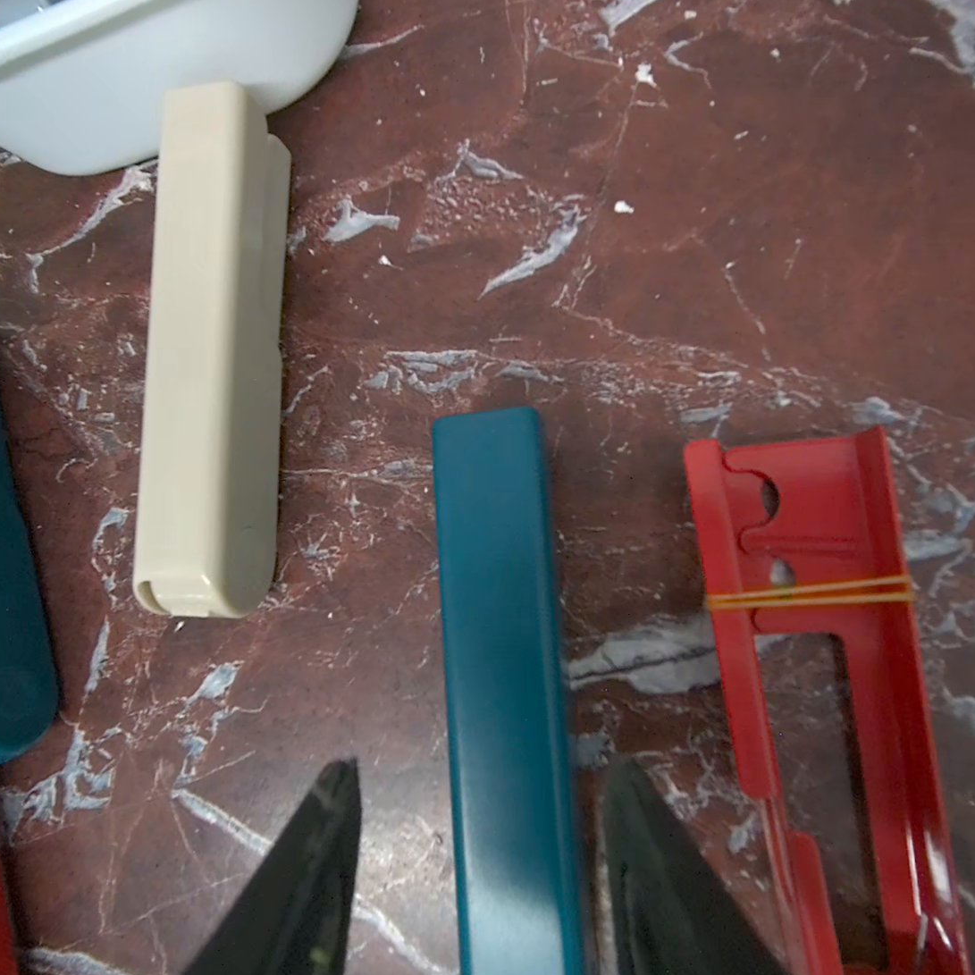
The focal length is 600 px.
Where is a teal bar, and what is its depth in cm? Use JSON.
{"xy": [513, 794], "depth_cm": 13.1}
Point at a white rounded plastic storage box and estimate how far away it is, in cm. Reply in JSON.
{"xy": [239, 7], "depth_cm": 16.2}
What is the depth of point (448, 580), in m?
0.142
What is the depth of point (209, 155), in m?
0.170
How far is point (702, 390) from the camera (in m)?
0.166
